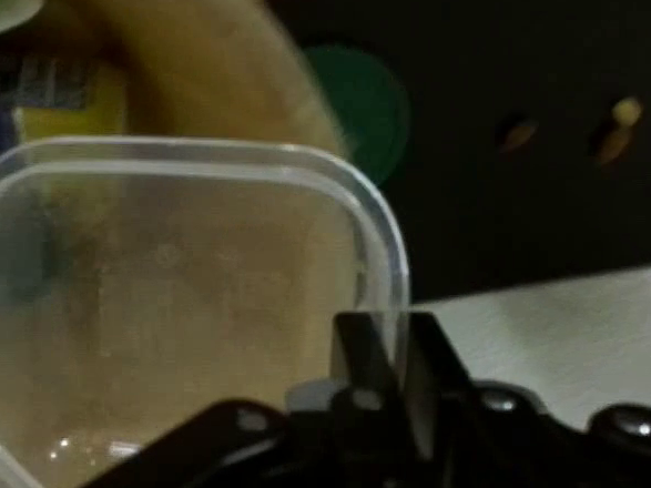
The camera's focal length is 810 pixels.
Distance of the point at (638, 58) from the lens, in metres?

0.409 m

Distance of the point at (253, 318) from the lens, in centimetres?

19.3 cm

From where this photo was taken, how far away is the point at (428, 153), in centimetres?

42.0 cm

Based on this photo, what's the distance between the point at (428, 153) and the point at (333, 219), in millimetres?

248 mm

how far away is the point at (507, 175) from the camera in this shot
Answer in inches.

17.2 in

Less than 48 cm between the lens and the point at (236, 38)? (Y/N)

Y

